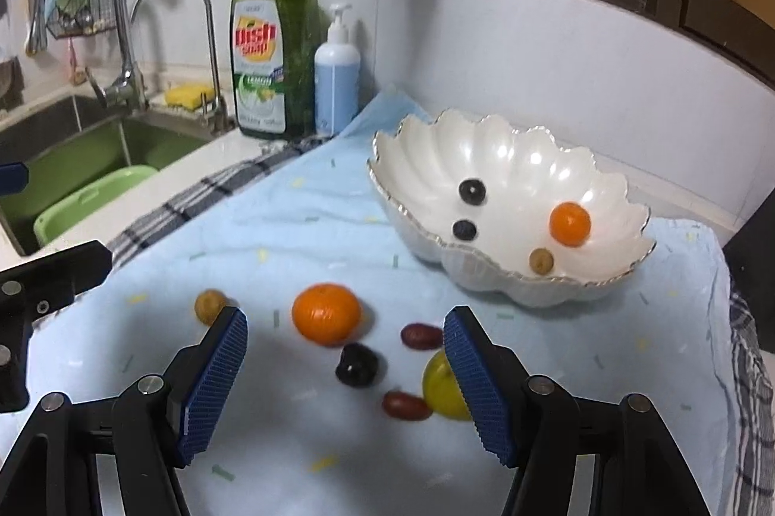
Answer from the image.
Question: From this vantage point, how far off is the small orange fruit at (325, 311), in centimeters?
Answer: About 22.5 centimeters.

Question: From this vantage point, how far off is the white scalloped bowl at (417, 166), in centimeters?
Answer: About 39.1 centimeters.

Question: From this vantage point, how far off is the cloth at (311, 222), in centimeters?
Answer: About 33.9 centimeters.

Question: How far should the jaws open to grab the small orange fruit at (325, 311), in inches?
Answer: About 1.6 inches.

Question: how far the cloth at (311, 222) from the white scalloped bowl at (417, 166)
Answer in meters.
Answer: About 0.135 meters.

